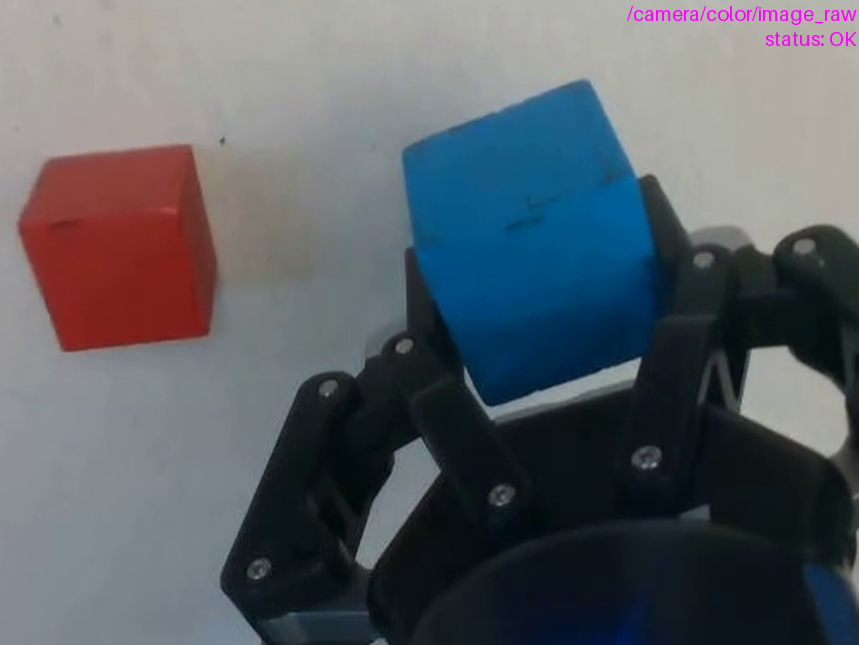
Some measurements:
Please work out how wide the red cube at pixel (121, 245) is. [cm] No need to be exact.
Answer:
6 cm.
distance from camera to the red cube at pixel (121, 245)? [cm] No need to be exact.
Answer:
32 cm.
